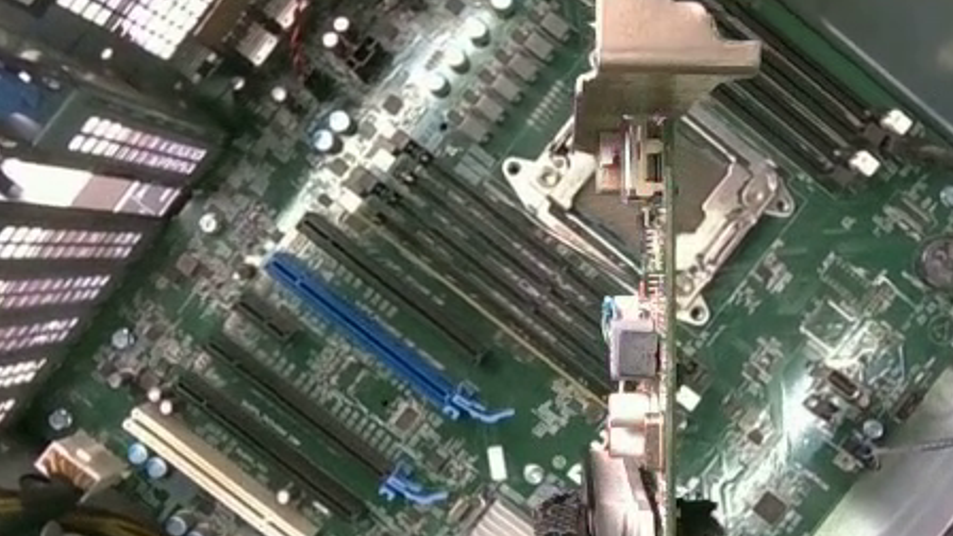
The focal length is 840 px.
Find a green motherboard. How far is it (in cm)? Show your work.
Pixel: (400, 173)
Opposite edges: (248, 81), (811, 532)
Span in the image = √((811 − 248)² + (532 − 81)²) = 721 px
True span ≈ 29.1 cm
Depth = focal length × true span / span in the image = 840 × 29.1 / 721 = 33.9 cm
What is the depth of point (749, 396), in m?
0.34
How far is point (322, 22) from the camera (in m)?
0.33
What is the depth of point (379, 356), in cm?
33.4
